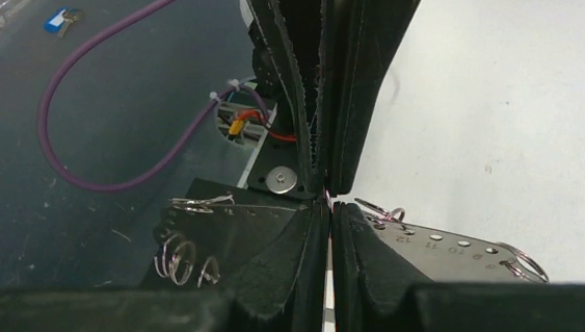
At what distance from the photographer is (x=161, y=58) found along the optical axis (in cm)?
56.6

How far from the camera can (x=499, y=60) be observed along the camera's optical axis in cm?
48.2

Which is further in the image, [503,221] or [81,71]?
[81,71]

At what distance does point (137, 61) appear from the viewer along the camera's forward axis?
0.569 metres

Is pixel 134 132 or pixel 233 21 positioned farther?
pixel 233 21

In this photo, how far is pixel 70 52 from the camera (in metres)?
0.599

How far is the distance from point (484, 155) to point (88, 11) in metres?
0.551

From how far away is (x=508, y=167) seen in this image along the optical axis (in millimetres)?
410

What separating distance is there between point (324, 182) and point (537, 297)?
0.343 ft

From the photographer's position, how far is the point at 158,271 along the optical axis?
0.408 metres

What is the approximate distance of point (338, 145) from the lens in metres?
0.127

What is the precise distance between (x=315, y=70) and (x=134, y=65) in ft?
1.656

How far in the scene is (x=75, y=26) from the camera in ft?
2.054

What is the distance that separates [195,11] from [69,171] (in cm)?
25.8

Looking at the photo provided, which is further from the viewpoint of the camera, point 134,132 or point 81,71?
point 81,71

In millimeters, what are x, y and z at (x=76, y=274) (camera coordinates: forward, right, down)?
(425, -192, 97)

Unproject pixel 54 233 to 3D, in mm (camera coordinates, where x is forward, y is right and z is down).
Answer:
(452, -224, 64)

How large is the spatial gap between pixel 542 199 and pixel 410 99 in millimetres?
166

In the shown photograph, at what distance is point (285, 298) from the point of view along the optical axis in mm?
76

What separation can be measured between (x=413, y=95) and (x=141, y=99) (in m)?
0.306

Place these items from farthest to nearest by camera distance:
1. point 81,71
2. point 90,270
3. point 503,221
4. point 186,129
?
point 81,71 > point 186,129 > point 90,270 > point 503,221

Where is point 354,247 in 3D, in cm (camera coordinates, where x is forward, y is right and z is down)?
(10.3, 1.5, 1.9)

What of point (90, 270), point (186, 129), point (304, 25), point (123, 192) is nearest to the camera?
point (304, 25)
